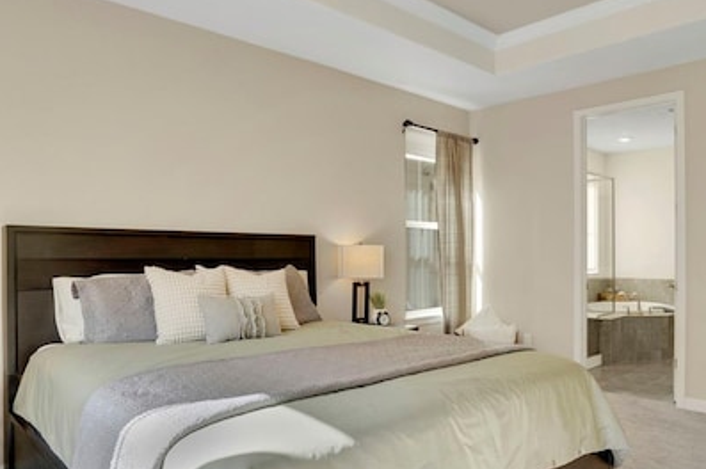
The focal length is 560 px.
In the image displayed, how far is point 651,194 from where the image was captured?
25.1ft

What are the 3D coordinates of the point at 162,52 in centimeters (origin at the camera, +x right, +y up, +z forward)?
(-120, 115, 354)

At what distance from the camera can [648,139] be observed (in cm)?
708

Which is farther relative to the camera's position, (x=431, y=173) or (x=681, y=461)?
(x=431, y=173)

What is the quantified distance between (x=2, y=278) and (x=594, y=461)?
9.89 feet

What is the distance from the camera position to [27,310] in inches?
114

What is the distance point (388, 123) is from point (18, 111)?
2.95 metres

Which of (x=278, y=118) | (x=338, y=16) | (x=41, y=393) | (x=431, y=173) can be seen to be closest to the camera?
(x=41, y=393)

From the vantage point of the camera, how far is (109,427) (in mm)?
1658

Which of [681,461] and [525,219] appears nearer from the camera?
[681,461]

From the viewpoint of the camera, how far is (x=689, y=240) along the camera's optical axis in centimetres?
442

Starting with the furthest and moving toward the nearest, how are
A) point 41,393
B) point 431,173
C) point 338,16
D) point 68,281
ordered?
point 431,173
point 338,16
point 68,281
point 41,393

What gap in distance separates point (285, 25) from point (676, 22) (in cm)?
256

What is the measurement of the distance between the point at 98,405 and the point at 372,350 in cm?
117

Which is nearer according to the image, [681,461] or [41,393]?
[41,393]

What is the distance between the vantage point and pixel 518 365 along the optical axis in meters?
2.29

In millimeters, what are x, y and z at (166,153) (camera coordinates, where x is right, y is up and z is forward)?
(-1188, 510, 3541)

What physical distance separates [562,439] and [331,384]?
3.28ft

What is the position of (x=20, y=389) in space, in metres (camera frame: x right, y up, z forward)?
(-1.63, -0.76, 2.67)

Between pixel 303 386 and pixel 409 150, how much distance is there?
373 cm

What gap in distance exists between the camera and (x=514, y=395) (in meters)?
2.03

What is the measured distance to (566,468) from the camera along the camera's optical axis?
87.5 inches

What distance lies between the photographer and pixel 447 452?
169cm
